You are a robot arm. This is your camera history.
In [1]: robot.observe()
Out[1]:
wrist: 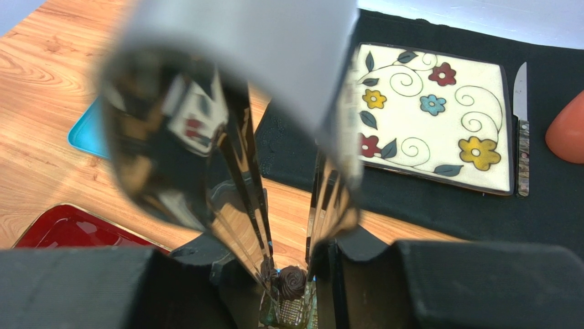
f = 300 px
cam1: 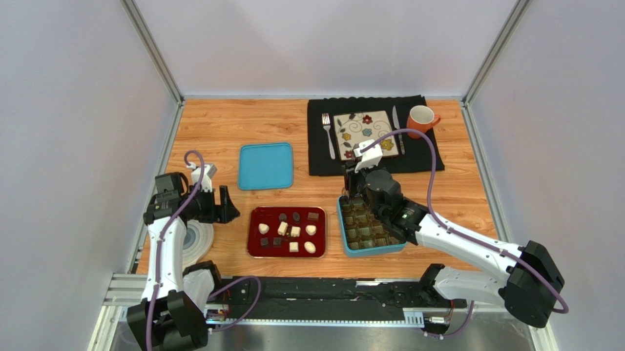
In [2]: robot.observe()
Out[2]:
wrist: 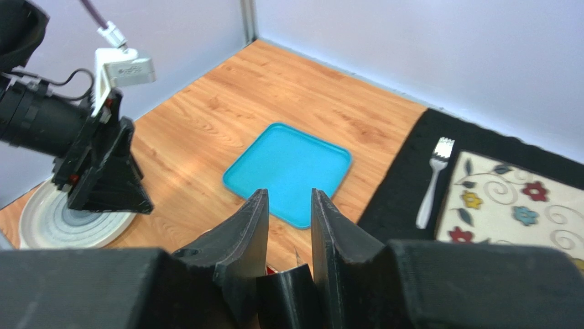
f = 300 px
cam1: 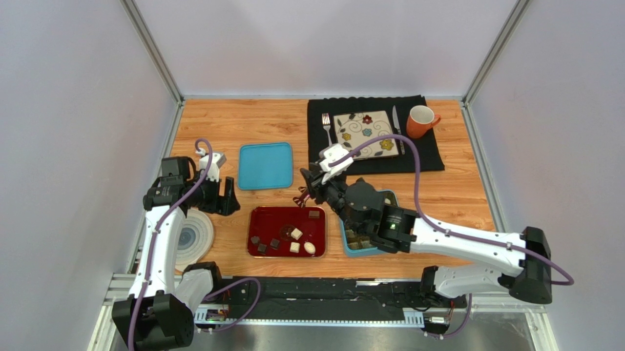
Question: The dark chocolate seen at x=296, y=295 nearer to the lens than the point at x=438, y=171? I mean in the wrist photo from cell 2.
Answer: yes

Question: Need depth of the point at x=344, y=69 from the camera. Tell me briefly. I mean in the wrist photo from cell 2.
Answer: Somewhere near 75.6 cm.

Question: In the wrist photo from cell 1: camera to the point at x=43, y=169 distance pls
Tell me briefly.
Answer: About 39.1 cm from the camera.

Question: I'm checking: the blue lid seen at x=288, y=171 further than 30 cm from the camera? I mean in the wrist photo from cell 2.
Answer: yes

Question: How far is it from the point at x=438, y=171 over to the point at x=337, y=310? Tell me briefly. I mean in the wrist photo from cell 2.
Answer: Around 53.5 cm.

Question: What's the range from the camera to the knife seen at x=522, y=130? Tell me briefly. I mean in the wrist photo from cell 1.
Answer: 38.2 cm, roughly.

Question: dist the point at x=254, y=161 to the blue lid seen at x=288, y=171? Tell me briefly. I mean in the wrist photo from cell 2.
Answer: It comes to 6.8 cm.

